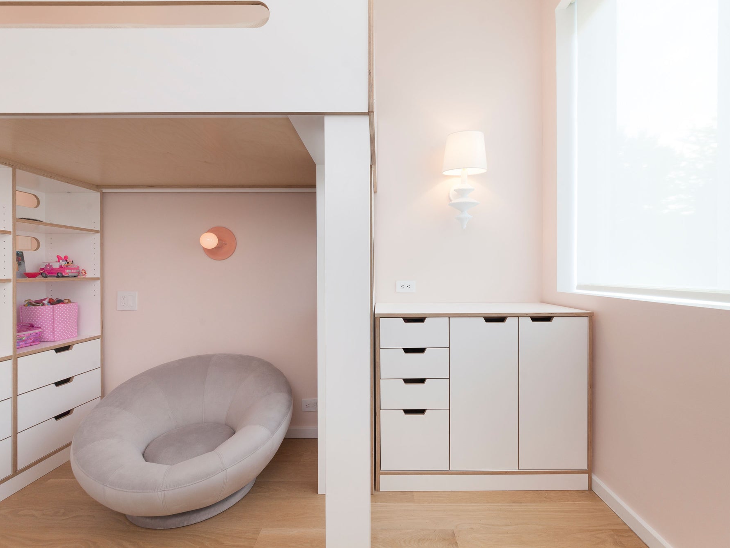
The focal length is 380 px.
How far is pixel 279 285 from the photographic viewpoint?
245 centimetres

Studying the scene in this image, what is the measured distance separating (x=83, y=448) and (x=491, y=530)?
1650 mm

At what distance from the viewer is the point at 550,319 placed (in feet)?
5.98

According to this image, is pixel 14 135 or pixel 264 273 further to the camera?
pixel 264 273

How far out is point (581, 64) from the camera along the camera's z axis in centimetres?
204

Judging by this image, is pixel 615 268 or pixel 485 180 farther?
pixel 485 180

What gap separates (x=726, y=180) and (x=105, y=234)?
10.1 feet

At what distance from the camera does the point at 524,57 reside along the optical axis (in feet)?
7.61

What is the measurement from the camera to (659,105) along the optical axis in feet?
4.94

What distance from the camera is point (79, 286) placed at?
2.44 metres

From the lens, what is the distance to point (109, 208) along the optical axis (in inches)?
97.3

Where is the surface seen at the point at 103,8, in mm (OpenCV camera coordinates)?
(-739, -752, 1100)

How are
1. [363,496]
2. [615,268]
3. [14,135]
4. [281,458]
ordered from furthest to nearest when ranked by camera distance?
1. [281,458]
2. [615,268]
3. [14,135]
4. [363,496]

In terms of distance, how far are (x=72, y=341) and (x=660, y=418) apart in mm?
2875

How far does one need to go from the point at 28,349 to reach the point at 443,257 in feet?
7.42

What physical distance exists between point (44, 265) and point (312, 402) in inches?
71.6

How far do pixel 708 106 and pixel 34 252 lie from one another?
10.9ft

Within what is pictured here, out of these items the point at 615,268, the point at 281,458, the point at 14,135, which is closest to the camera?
the point at 14,135

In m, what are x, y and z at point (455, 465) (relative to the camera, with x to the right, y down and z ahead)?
(0.43, 0.90, 1.80)

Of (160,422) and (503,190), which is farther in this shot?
(503,190)

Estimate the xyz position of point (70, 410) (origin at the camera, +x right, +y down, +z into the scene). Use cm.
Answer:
(-165, 77, 219)

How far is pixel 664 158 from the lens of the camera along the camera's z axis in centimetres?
147

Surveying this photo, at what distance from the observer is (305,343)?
8.03 ft
